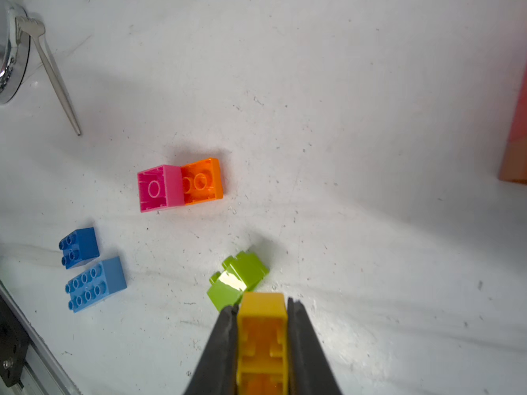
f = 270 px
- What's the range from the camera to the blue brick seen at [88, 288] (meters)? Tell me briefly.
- I'd say 0.266m.
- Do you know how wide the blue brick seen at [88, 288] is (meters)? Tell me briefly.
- Something like 0.031m.
